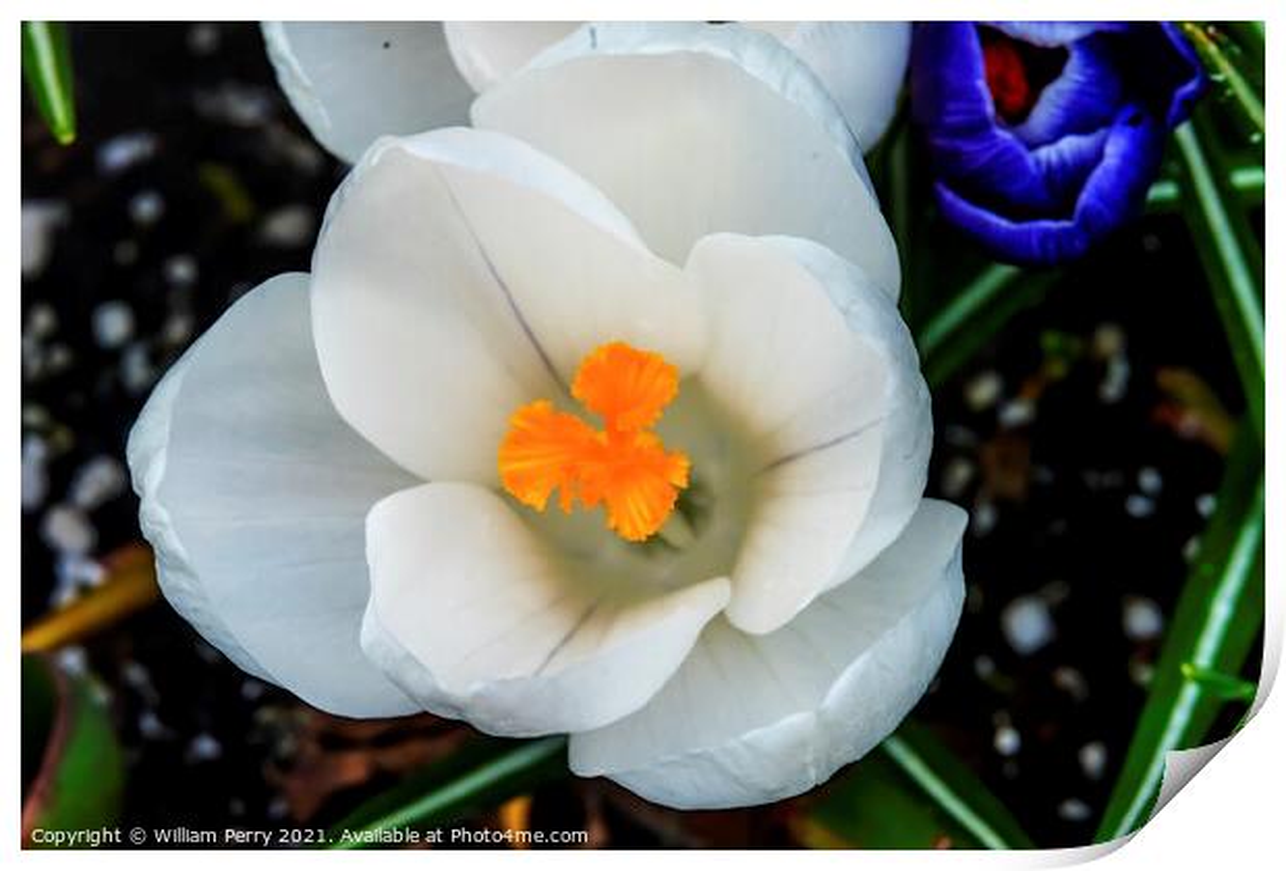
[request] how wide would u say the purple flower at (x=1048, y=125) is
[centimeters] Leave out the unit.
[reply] 1.9
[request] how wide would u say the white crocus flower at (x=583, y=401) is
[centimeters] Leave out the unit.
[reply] 5.0
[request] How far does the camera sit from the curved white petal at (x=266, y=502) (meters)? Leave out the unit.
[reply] 0.180
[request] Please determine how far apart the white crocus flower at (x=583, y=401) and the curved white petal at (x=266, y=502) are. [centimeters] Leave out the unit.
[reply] 2.2
